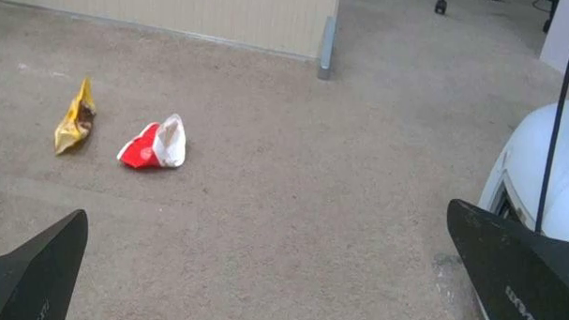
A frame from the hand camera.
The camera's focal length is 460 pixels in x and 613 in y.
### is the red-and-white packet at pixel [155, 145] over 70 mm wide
Yes

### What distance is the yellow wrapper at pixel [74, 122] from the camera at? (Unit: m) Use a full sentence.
Along the camera's viewing axis, the yellow wrapper at pixel [74, 122] is 0.978 m out.

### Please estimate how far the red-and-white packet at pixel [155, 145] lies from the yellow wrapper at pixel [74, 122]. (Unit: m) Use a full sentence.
The actual distance between the red-and-white packet at pixel [155, 145] and the yellow wrapper at pixel [74, 122] is close to 0.197 m.

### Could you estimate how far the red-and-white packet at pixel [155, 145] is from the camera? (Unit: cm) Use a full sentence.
The red-and-white packet at pixel [155, 145] lies at roughly 92.2 cm from the camera.

